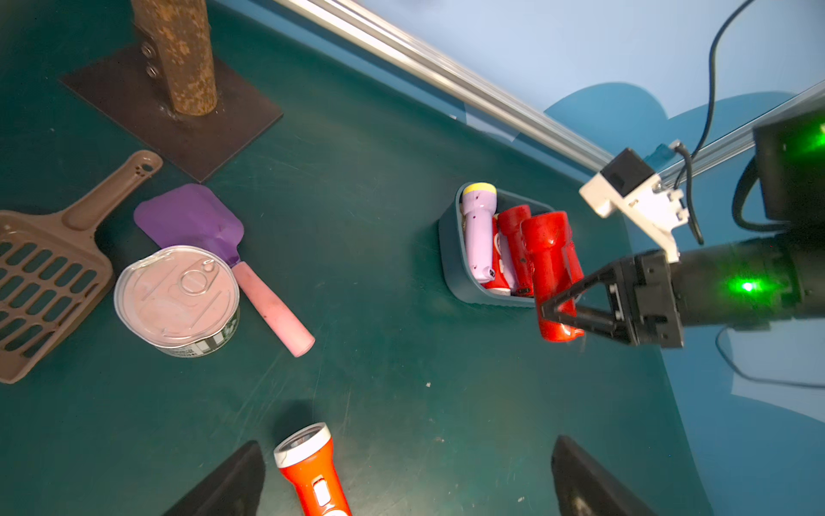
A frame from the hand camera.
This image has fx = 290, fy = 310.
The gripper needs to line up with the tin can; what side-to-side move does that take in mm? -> left: 174
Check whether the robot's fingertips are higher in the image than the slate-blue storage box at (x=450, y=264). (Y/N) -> N.
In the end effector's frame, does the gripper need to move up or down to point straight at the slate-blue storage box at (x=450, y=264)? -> down
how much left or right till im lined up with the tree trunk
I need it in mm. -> left: 205
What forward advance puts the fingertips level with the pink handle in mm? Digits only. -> 171
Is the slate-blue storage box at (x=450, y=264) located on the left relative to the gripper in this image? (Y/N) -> N.
